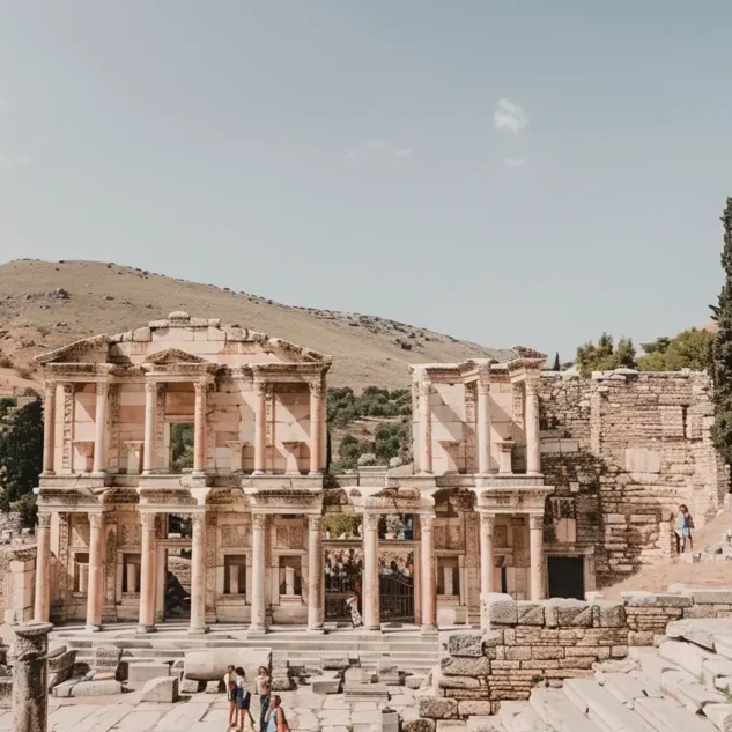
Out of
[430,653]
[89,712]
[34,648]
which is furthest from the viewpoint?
[430,653]

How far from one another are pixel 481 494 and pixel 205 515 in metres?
8.28

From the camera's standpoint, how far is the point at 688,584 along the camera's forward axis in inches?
688

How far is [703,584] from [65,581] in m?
18.4

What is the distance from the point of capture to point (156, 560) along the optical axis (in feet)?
75.5

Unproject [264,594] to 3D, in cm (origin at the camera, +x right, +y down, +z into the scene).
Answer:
(-302, 681, 2219)

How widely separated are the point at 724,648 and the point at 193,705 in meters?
11.9

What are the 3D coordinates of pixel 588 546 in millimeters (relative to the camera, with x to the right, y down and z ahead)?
(7500, 6108, 25533)

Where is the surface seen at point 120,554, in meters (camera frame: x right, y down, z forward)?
(-7.89, 6.07, 23.95)

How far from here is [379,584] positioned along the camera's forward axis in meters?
24.2

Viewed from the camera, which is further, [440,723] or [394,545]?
[394,545]

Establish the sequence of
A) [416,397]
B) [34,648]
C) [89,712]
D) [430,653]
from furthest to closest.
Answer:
1. [416,397]
2. [430,653]
3. [89,712]
4. [34,648]

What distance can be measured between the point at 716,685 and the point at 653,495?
56.0ft

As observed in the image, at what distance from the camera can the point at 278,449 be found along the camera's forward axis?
23.5m

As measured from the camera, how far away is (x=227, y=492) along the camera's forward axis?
23.0m

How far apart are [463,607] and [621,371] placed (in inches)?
382

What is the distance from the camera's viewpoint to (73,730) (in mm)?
15700

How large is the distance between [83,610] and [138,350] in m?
8.36

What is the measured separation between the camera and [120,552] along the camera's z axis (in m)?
23.9

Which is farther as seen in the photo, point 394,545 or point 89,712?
point 394,545

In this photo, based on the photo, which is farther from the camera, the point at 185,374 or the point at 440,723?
the point at 185,374

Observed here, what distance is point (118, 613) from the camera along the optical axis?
2345cm

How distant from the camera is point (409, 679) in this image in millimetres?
18785
